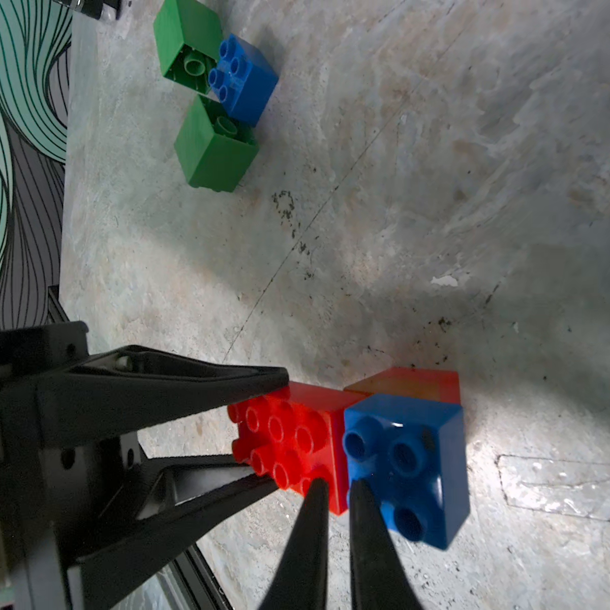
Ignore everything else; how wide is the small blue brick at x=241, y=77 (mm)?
38 millimeters
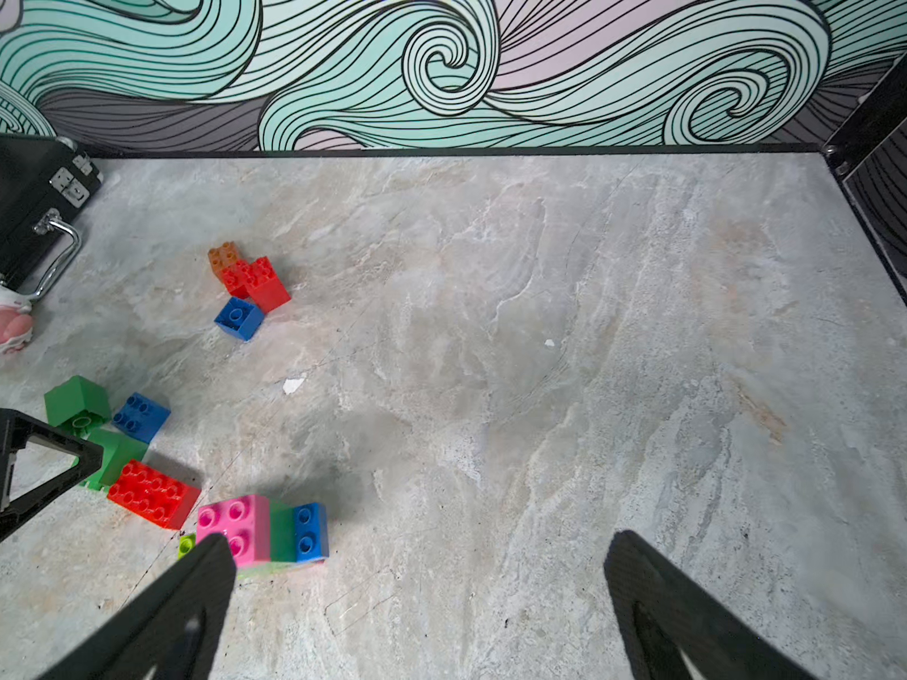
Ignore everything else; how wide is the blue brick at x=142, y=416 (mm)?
37 millimeters
